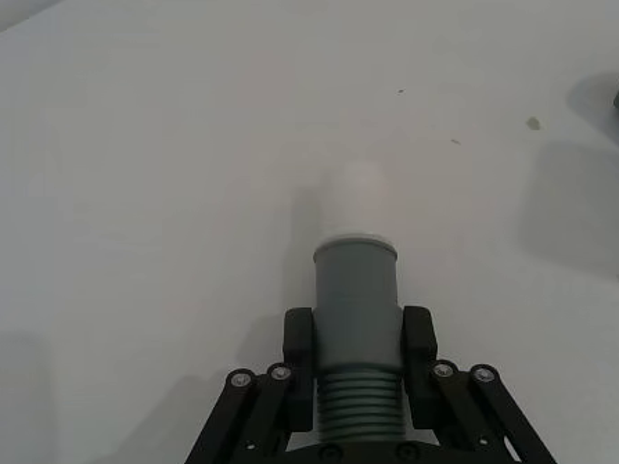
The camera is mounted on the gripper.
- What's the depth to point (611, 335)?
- 16.9 centimeters
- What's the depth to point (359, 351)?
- 15.0 centimeters
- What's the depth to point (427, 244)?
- 17.8 centimeters
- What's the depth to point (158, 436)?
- 14.6 centimeters
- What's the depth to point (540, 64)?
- 22.0 centimeters
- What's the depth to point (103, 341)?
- 15.6 centimeters
